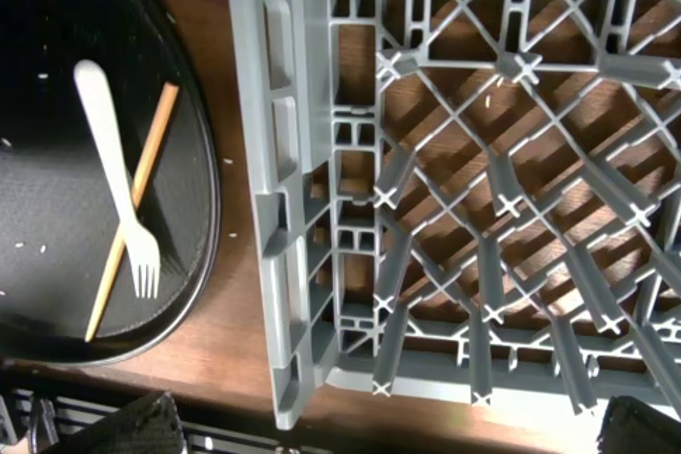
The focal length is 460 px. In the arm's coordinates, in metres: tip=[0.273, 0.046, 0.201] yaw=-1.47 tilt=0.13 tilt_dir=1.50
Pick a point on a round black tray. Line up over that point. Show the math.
Round black tray: at (31, 215)
Going straight down, the gripper lands at: (435, 182)
Offset right in the picture ≈ -0.305 m
Offset up in the picture ≈ -0.042 m
Picture right, in the arm's axes = (cos(yaw), sin(yaw)) = (cos(-1.47), sin(-1.47)) = (0.101, -0.995)
Picture up, in the arm's axes = (-sin(yaw), cos(yaw)) = (0.995, 0.101)
Move = offset right × picture right + offset up × picture up = -0.305 × (0.101, -0.995) + (-0.042) × (0.995, 0.101) = (-0.073, 0.299) m
Goal = tip + move = (0.273, 0.046) + (-0.073, 0.299) = (0.200, 0.345) m
Distance to move = √((-0.073)² + 0.299²) = 0.308 m
Lined up before moving (within 0.02 m)? 0.308 ≥ 0.02, so no
